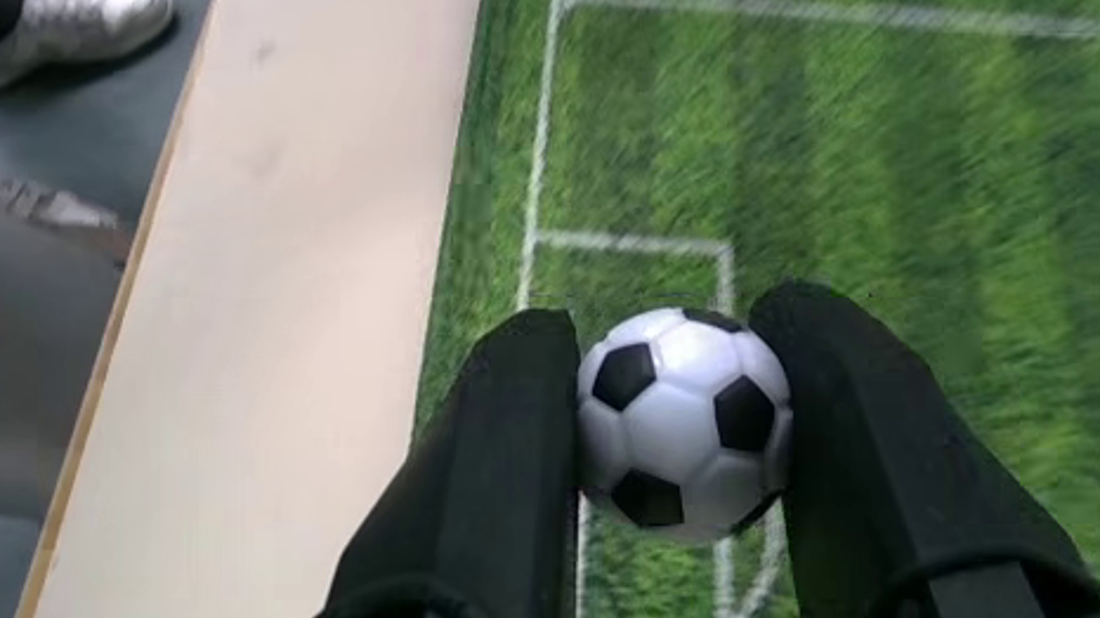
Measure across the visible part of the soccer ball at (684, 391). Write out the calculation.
True size: about 2.1 cm
Endpoints: (684, 310), (684, 541)
Apparent size = 541 - 310 = 231 px
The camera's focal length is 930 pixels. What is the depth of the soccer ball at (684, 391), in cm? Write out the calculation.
Depth = focal length * true size / apparent size = 930 * 2.1 / 231 = 8.5 cm
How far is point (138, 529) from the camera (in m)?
0.126
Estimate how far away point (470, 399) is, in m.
0.077
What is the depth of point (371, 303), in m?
0.140
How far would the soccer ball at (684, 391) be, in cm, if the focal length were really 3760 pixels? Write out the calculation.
Depth = focal length * true size / apparent size = 3760 * 2.1 / 231 = 34.2 cm
